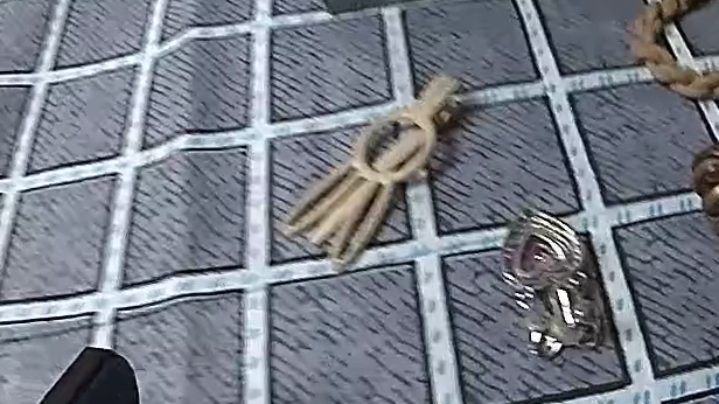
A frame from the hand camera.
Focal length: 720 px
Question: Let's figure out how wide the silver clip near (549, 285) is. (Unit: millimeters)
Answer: I'd say 19 millimeters.

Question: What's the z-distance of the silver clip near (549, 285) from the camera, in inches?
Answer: I'd estimate 5.9 inches.

